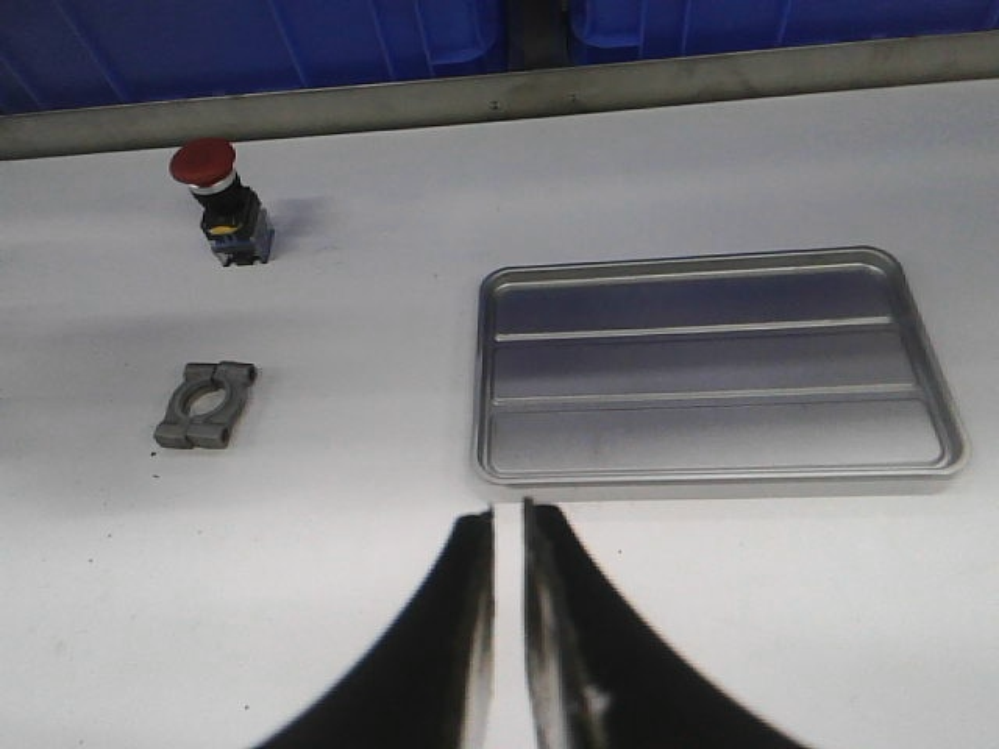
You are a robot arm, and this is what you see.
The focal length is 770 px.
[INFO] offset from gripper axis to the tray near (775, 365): 14cm right and 8cm down
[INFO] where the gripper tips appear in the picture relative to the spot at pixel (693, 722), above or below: above
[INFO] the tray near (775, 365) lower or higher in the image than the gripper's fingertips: higher
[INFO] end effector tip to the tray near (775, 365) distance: 32cm
